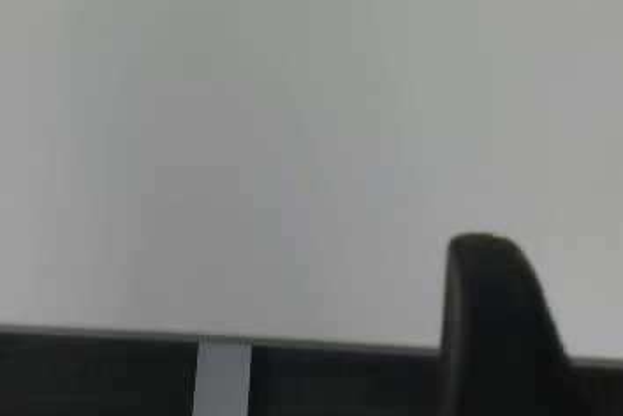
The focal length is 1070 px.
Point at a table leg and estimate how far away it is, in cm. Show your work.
Pixel: (219, 413)
Edges: (193, 408), (247, 411)
Span in the image = √((247 − 193)² + (411 − 408)²) = 54 px
True span ≈ 6.5 cm
Depth = focal length × true span ÷ span in the image = 1070 × 6.5 ÷ 54 = 128.8 cm
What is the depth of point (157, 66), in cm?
52.9
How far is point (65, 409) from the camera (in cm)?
131.7
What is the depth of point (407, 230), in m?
0.486
